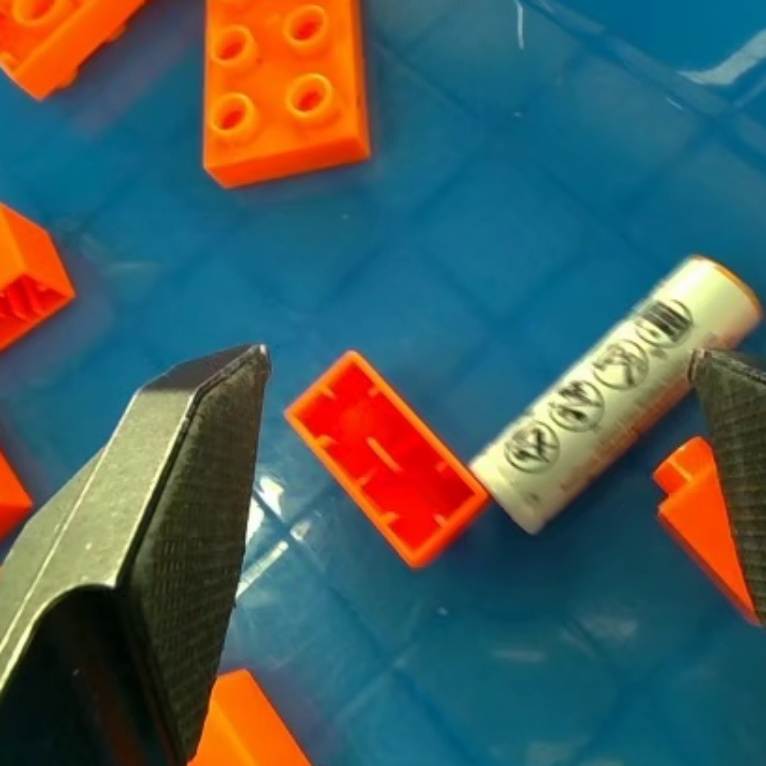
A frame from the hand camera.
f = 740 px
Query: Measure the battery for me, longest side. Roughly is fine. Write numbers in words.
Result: five centimetres
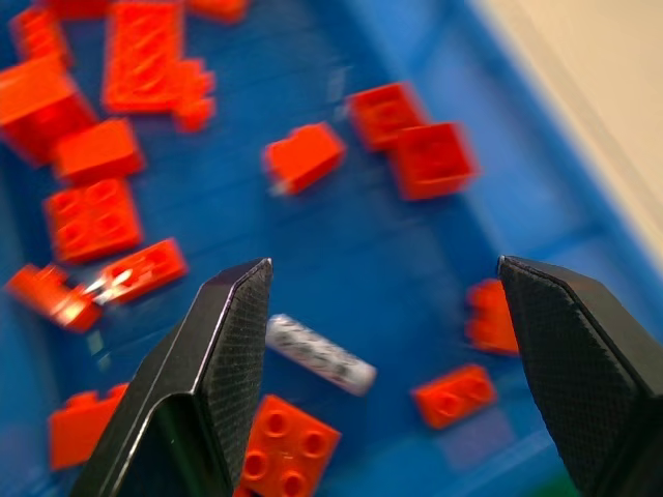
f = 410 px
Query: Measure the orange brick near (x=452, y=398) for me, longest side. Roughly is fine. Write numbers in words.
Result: three centimetres
